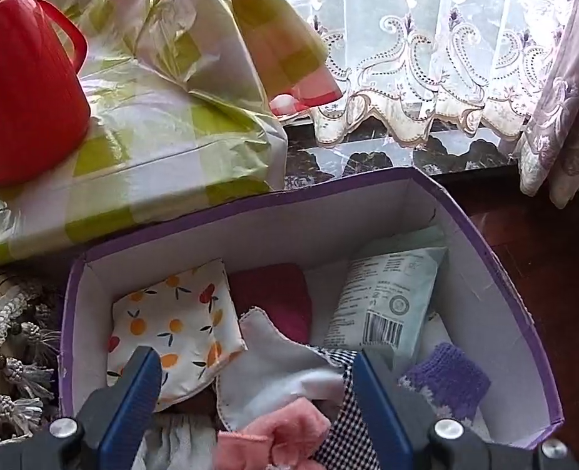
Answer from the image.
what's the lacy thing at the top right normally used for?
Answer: It's a curtain, used to cover a window and soften the light.
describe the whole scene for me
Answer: A purple-edged open bin with pale inner walls holds a jumble of fabric pieces and a pale packet with printed text. Behind it are a green and white checked cover, a red container and a lace curtain. Dark gripper fingers reach in from the bottom edge.
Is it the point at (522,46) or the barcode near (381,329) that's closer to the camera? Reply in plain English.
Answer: The barcode near (381,329) is closer to the camera.
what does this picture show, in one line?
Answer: A gripper's view into a bin of mixed cloths and a plastic packet, next to a table with a checked cover.
